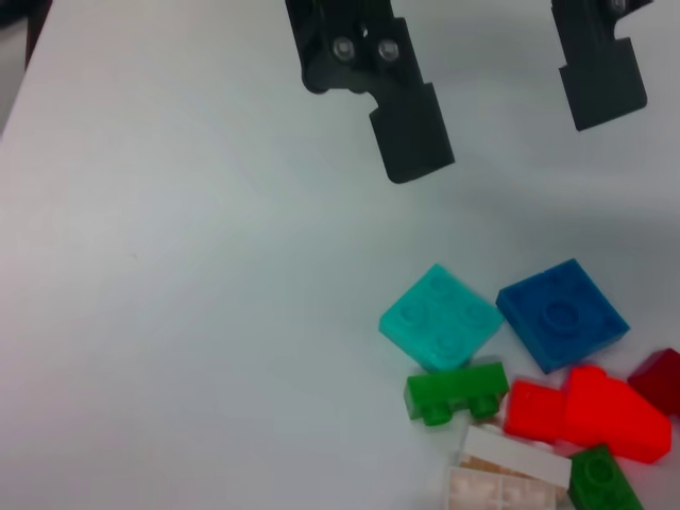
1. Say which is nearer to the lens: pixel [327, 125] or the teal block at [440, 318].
The teal block at [440, 318].
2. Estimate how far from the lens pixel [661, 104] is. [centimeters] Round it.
29 cm.
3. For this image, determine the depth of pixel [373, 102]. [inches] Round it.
11 in.
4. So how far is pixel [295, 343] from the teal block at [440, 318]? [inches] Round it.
2 in.
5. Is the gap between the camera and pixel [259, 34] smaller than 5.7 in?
No.
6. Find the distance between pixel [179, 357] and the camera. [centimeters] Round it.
23 cm.
